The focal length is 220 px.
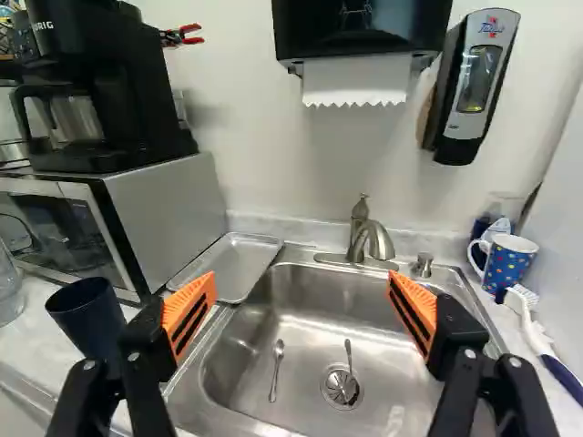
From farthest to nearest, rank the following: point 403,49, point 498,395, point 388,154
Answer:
1. point 388,154
2. point 403,49
3. point 498,395

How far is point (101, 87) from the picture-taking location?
1.367 feet

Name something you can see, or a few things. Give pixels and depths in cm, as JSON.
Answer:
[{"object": "steel sink", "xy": [308, 326], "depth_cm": 67.4}]

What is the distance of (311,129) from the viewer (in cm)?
61.5

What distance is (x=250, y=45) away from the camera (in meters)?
0.558

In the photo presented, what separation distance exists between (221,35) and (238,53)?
58mm

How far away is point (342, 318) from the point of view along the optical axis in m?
0.656

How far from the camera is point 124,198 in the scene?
41.9 cm

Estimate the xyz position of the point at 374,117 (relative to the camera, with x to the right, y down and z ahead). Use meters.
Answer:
(0.198, -0.287, 0.563)

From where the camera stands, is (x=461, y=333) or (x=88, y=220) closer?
(x=461, y=333)

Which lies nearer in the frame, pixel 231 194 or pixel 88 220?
pixel 88 220

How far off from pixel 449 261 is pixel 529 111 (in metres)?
0.405

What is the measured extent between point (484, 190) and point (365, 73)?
1.485ft

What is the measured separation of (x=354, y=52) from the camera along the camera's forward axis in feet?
1.139

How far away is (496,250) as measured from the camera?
1.601 ft

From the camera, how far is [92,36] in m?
0.350

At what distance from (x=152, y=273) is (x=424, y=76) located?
0.781 metres

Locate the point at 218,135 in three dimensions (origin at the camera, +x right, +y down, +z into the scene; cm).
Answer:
(-25.9, -29.7, 69.2)
